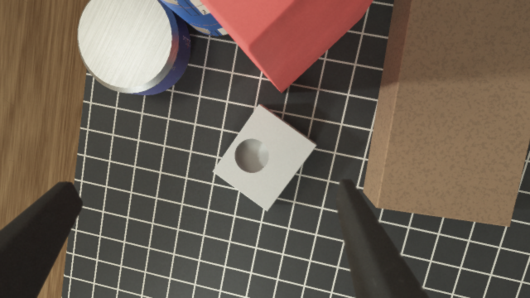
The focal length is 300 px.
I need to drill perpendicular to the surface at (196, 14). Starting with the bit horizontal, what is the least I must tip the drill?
Approx. 0 degrees
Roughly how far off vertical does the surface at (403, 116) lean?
Approx. 90 degrees
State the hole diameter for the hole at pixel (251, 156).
Approx. 2.9 centimeters
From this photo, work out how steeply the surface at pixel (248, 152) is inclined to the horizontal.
Approx. 0 degrees
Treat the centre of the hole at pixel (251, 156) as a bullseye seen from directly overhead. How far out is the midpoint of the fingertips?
Approx. 0.7 centimeters
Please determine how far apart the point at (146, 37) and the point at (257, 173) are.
Approx. 13.7 centimeters
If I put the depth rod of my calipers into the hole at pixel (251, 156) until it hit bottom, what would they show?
Approx. 0.9 centimeters
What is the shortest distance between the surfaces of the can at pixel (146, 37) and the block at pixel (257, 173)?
Approx. 7.2 centimeters
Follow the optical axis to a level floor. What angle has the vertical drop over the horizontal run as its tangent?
Approx. 81 degrees
